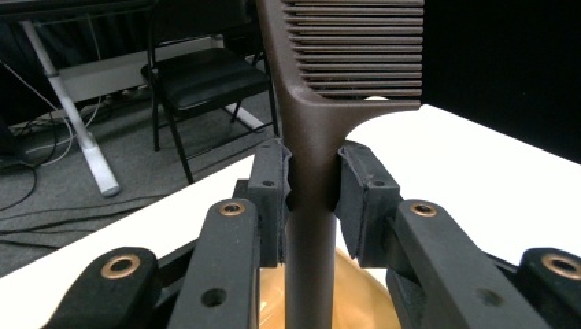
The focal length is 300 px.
| farther target (the spot at pixel column 384, row 196, the spot at pixel column 180, row 87) | the spot at pixel column 180, row 87 |
| farther target (the spot at pixel column 230, row 241, the spot at pixel column 133, row 19) | the spot at pixel column 133, row 19 |
| farther target (the spot at pixel column 39, row 95, the spot at pixel column 454, row 118) | the spot at pixel column 39, row 95 |
| range to the spot at pixel column 122, row 221 | 0.34 metres |
| d(the spot at pixel column 180, row 87, the spot at pixel column 230, row 241) | 1.08 metres |
